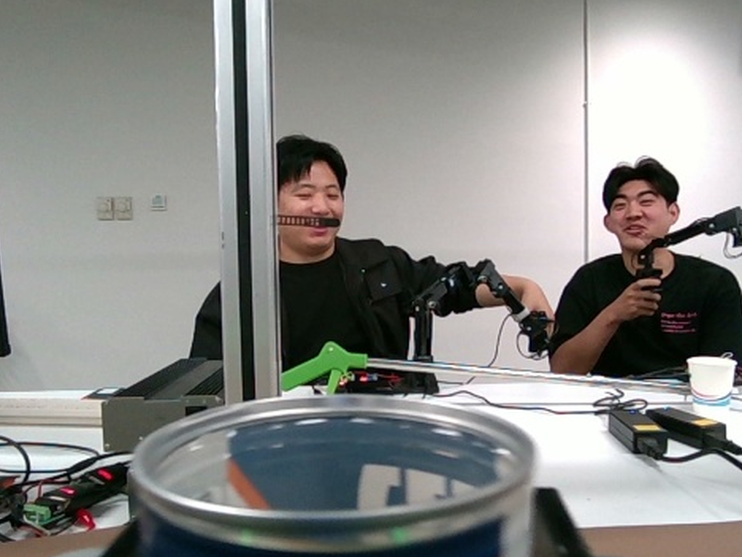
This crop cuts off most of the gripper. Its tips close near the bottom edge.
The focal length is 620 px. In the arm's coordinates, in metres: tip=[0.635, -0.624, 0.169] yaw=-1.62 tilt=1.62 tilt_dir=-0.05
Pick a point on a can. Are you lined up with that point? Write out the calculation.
Can: pixel (327, 533)
Where the gripper would land, going straight down: (362, 534)
Offset right in the image ~ -0.001 m
Offset up in the image ~ -0.071 m
Image right, in the arm's axes = (cos(yaw), sin(yaw)) = (cos(-1.62), sin(-1.62)) = (-0.049, -0.999)
Image up, in the arm's axes = (-sin(yaw), cos(yaw)) = (0.999, -0.049)
Move = offset right * image right + offset up * image up = -0.001 * (-0.049, -0.999) + (-0.071) * (0.999, -0.049) = (-0.071, 0.004) m
Goal = tip + move = (0.635, -0.624) + (-0.071, 0.004) = (0.564, -0.620) m
Length of the move = sqrt((-0.071)**2 + 0.004**2) = 0.071 m
Lined up (within 0.02 m)? 0.071 >= 0.02, so no
